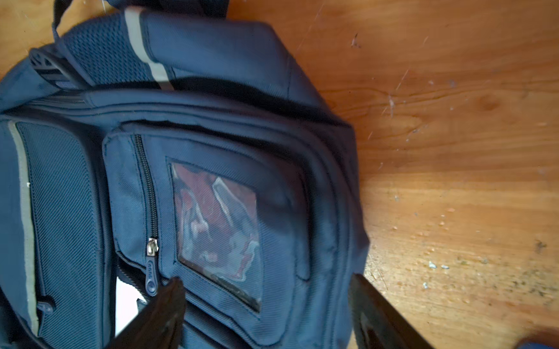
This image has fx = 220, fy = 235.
Can you tell how far the windowed pocket seen at x=217, y=227 is from the camera? 14.6 cm
From this vantage point, how far off is the spot at pixel x=222, y=52? 11.2 cm
Where along the depth axis is the spot at pixel x=231, y=151, counting from the camera? 12.6 cm
Camera-to-spot at pixel x=446, y=231 range? 14.3 cm
If I drew a straight line from the windowed pocket seen at x=217, y=227 to the spot at pixel x=155, y=100, how long would it be? 8.9 cm
If I'm looking through this camera, how far away is the spot at pixel x=292, y=189? 12.2 cm
Give an estimate of the distance between the spot at pixel x=292, y=189 and the spot at pixel x=222, y=52. 7.9 cm
camera to the spot at pixel x=445, y=223 distance pls 14.2 cm
